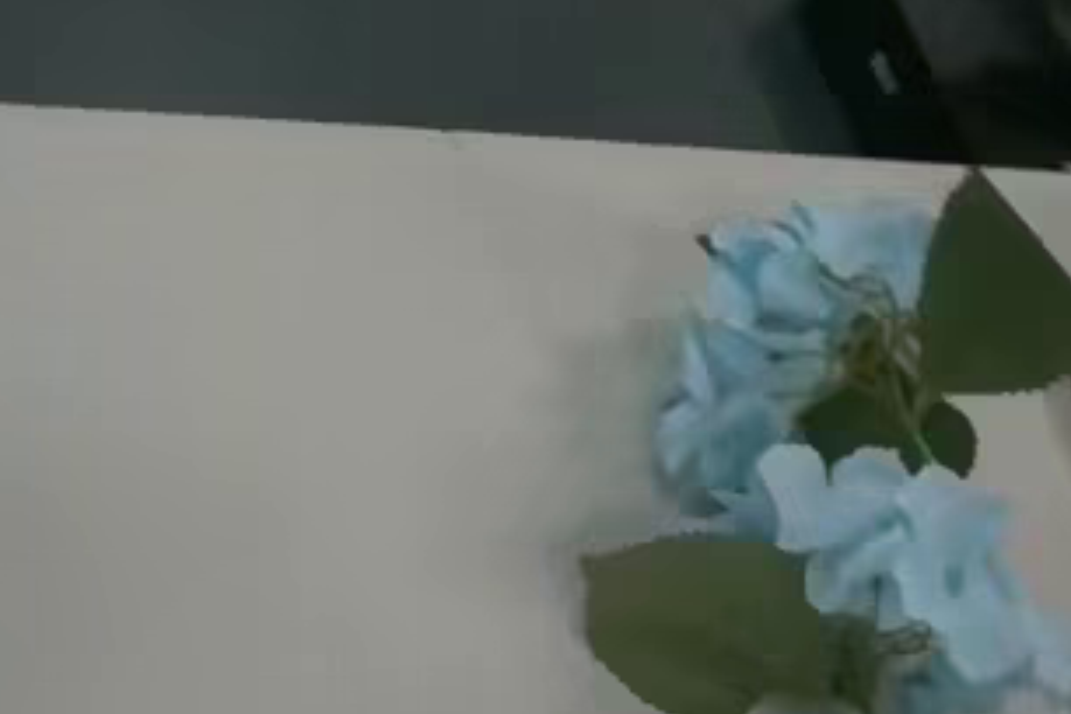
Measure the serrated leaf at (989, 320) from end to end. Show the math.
True span ≈ 7.2 cm
Edges: (931, 244), (1040, 385)
Apparent span = √((1040 - 931)² + (385 - 244)²) = 178 px
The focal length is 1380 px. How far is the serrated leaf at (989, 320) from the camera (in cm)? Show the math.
Distance = focal length · true span / apparent span = 1380 · 7.2 / 178 = 55.8 cm
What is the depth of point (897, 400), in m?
0.569
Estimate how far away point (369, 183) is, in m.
0.566
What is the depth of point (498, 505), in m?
0.515
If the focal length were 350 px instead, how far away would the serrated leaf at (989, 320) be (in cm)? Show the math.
Distance = focal length · true span / apparent span = 350 · 7.2 / 178 = 14.2 cm
